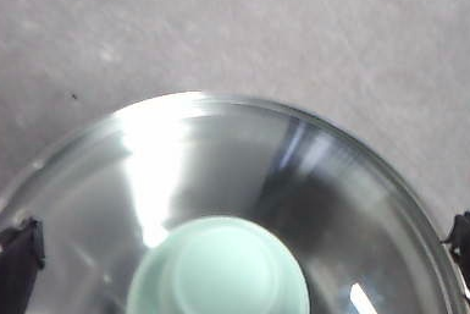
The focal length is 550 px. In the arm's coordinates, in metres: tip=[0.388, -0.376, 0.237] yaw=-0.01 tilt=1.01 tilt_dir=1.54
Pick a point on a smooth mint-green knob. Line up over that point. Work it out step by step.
Smooth mint-green knob: at (217, 309)
Where the gripper would land: (252, 260)
Error right in the picture ≈ -0.008 m
Error up in the picture ≈ -0.010 m
Picture right, in the arm's axes = (cos(yaw), sin(yaw)) = (cos(-0.01), sin(-0.01)) = (1.000, -0.010)
Picture up, in the arm's axes = (-sin(yaw), cos(yaw)) = (0.010, 1.000)
Move = error right × picture right + error up × picture up = -0.008 × (1.000, -0.010) + (-0.010) × (0.010, 1.000) = (-0.008, -0.010) m
Target = tip + move = (0.388, -0.376) + (-0.008, -0.010) = (0.380, -0.386) m
Length of the move = √((-0.008)² + (-0.010)²) = 0.013 m
Lined up to begin with (within 0.02 m)? 0.013 < 0.02, so yes
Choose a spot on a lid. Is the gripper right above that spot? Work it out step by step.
Lid: at (171, 160)
Where the gripper would land: (252, 260)
Error right in the picture ≈ -0.026 m
Error up in the picture ≈ 0.048 m
Picture right, in the arm's axes = (cos(yaw), sin(yaw)) = (cos(-0.01), sin(-0.01)) = (1.000, -0.010)
Picture up, in the arm's axes = (-sin(yaw), cos(yaw)) = (0.010, 1.000)
Move = error right × picture right + error up × picture up = -0.026 × (1.000, -0.010) + 0.048 × (0.010, 1.000) = (-0.026, 0.048) m
Target = tip + move = (0.388, -0.376) + (-0.026, 0.048) = (0.362, -0.328) m
Length of the move = √((-0.026)² + 0.048²) = 0.055 m
Lined up (within 0.02 m)? 0.055 ≥ 0.02, so no
